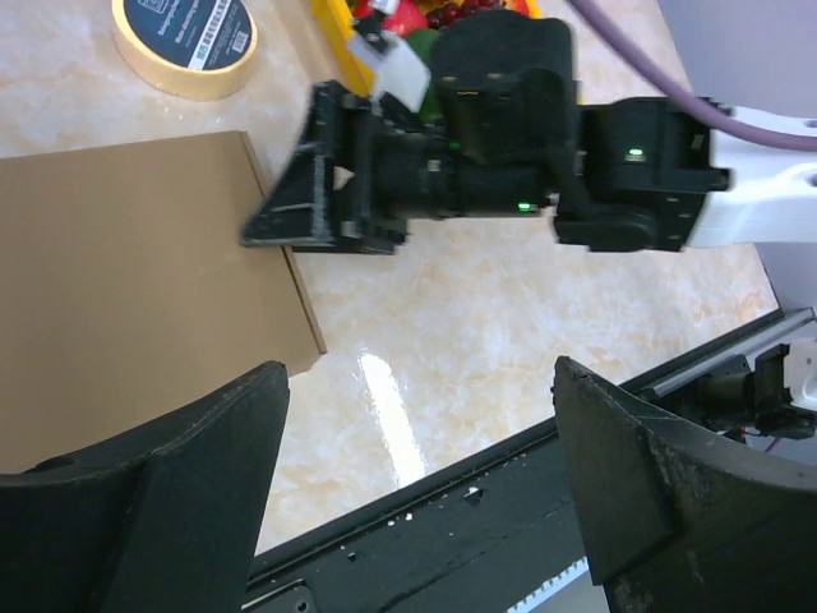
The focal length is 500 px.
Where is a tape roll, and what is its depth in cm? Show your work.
Location: (192, 47)
Opposite edges: (119, 50), (255, 50)
Size in pixels = 255 − 119 = 136 px
Actual size ≈ 10.5 cm
Distance from the camera = focal length × actual size ÷ size in pixels = 500 × 10.5 ÷ 136 = 38.6 cm
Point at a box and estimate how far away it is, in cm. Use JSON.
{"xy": [137, 307], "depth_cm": 31.9}
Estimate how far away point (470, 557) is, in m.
0.438
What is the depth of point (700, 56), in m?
0.795
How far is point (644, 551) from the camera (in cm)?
8.7
